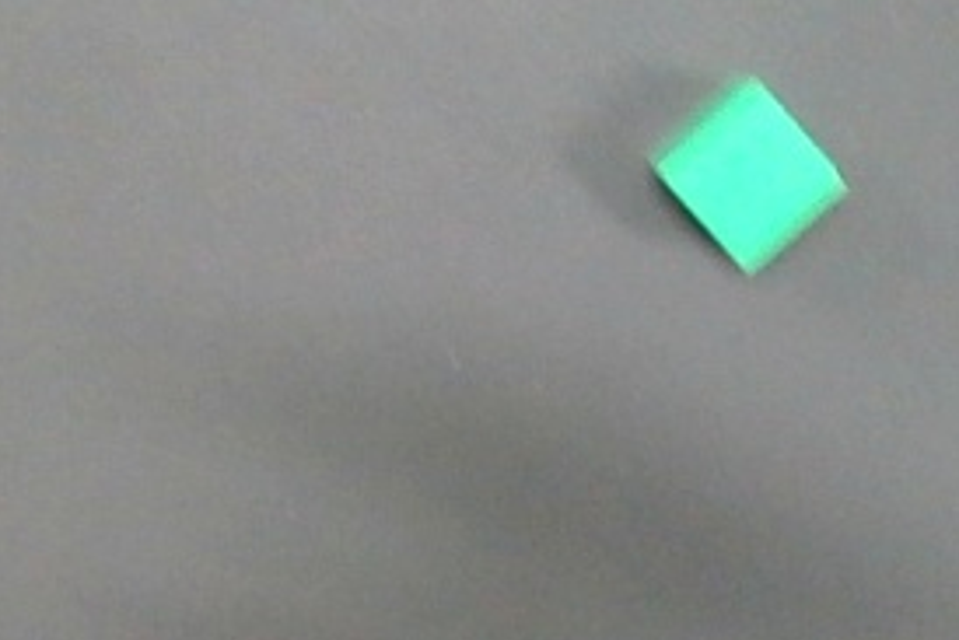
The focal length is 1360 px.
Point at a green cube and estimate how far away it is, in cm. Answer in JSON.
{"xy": [750, 173], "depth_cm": 39.6}
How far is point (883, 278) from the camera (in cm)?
41.0
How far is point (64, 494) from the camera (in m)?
0.45
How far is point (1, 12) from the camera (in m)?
0.40
